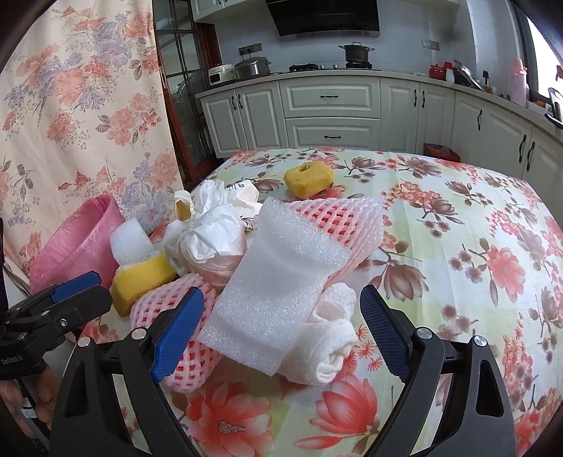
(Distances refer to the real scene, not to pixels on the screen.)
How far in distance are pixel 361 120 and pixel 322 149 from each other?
3.981 ft

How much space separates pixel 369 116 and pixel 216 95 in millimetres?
1265

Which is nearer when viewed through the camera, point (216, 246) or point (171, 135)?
point (216, 246)

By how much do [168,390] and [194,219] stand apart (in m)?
0.175

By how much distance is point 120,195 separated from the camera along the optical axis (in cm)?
48.5

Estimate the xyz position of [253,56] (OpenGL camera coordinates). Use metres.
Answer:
(-0.300, 1.783, -1.643)

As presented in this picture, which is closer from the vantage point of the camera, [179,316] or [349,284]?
[179,316]

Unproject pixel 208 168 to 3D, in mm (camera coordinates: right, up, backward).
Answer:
(-755, 655, -2060)

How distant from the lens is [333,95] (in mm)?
1307

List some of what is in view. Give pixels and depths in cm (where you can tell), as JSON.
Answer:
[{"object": "table", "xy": [457, 224], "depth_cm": 22.7}, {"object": "pink foam net", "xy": [337, 218]}, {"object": "white foam sheet", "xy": [274, 281], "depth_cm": 12.1}, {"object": "rolled white paper towel", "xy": [334, 344], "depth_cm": 11.8}]

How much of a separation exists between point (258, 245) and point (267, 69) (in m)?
2.014

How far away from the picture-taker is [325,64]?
151.9 cm

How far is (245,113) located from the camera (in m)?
1.606

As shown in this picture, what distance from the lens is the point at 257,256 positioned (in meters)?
0.125

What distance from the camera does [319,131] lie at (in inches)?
60.54

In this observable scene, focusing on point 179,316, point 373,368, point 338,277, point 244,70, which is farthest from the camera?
point 244,70

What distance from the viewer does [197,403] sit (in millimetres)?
130

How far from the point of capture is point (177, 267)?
8.98 inches
